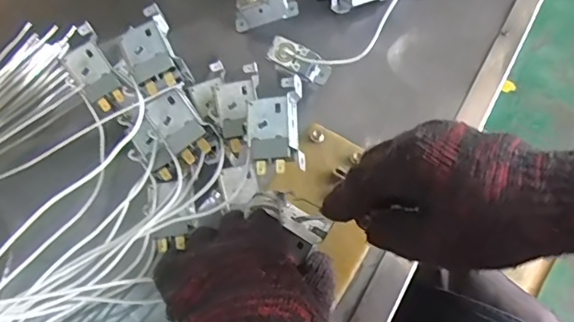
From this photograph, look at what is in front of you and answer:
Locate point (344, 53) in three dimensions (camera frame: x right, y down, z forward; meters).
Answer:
(0.064, -0.120, 0.562)

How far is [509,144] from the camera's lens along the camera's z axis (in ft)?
0.890

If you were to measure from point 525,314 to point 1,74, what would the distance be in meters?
0.532

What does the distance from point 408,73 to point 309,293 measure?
0.282 m

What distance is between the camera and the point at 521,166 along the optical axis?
263 mm

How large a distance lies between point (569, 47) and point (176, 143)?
61.20 inches

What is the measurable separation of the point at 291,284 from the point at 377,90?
262 mm

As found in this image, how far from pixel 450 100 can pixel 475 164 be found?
0.843 ft

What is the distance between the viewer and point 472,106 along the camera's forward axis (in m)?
0.492

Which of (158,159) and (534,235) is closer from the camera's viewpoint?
(534,235)

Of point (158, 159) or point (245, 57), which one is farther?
point (245, 57)

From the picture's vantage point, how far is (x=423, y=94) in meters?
0.503

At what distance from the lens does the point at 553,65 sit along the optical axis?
1531 millimetres

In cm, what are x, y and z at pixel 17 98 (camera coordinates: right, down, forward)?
(-25.0, -5.8, 47.0)

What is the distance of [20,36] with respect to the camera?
1.624 ft

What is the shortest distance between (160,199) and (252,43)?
221mm

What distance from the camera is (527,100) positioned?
1472mm

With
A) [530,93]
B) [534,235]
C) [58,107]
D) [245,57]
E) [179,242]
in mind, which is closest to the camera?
[534,235]

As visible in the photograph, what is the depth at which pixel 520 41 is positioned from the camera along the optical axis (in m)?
0.558

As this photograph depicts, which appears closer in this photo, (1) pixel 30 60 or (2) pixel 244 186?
(2) pixel 244 186

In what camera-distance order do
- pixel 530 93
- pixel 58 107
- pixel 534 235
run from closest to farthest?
pixel 534 235 < pixel 58 107 < pixel 530 93

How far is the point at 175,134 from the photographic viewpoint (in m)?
0.372

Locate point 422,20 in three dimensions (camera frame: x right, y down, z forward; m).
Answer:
(0.154, -0.160, 0.576)
